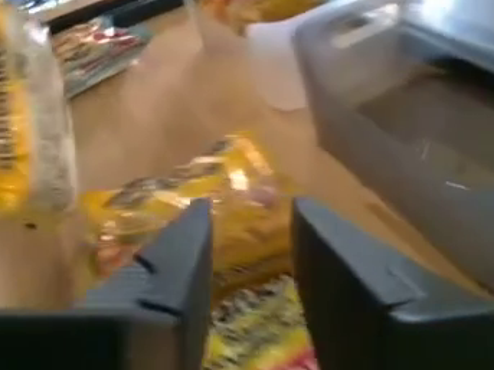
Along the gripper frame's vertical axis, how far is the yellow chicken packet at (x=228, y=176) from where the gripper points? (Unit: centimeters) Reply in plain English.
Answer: The up/down move of the end effector in its own frame that lines it up with the yellow chicken packet at (x=228, y=176) is 6.5 cm down.
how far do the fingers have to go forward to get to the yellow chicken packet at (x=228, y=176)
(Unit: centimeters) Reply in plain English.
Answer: Projected onto the approach axis, the distance from the fingertips to the yellow chicken packet at (x=228, y=176) comes to 16.1 cm.
